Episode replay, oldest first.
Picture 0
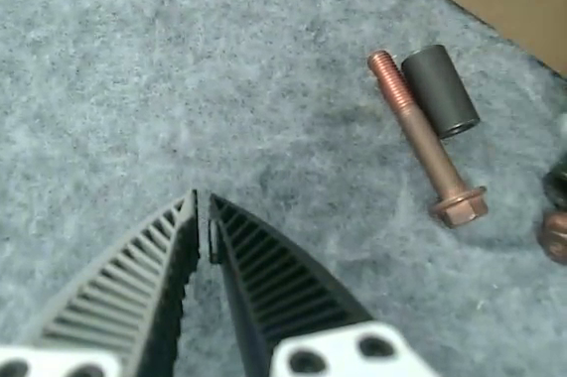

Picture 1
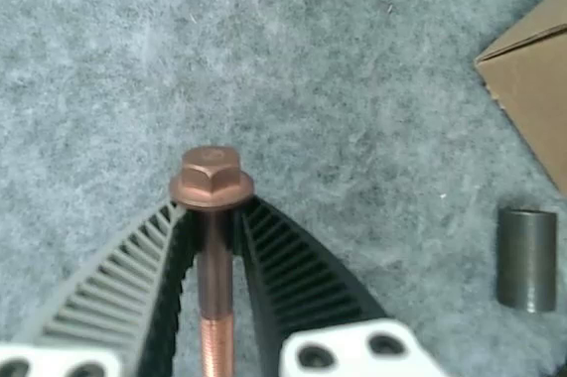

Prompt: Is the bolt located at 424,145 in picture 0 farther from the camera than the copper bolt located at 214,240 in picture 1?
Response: yes

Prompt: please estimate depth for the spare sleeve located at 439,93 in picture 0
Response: ~17.3 cm

